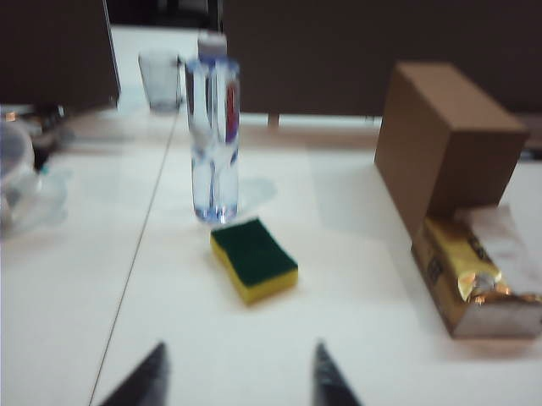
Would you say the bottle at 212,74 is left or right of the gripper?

Left.

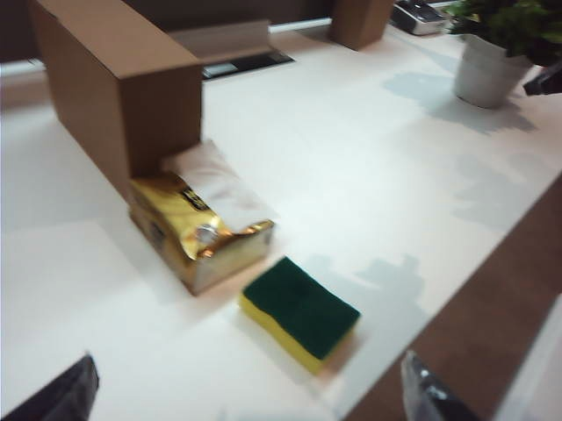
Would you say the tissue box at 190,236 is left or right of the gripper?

Left.

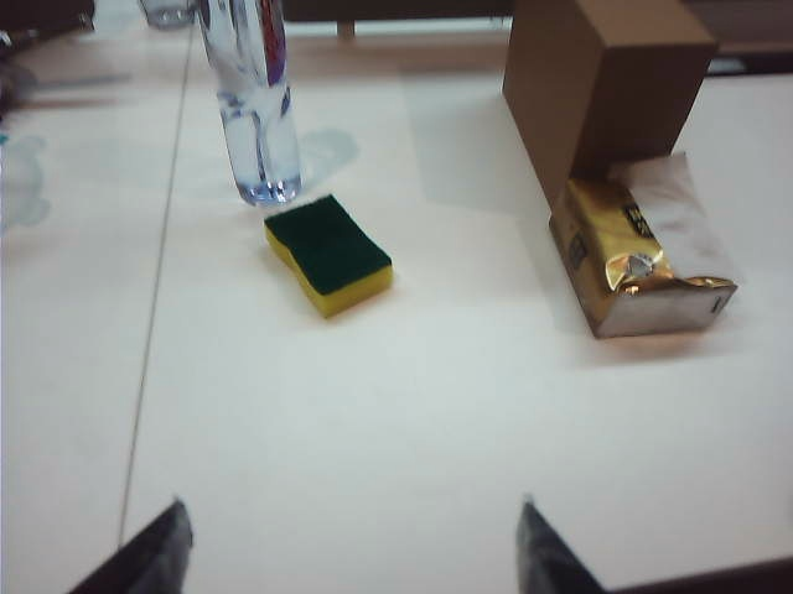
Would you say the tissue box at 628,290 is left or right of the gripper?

Right.

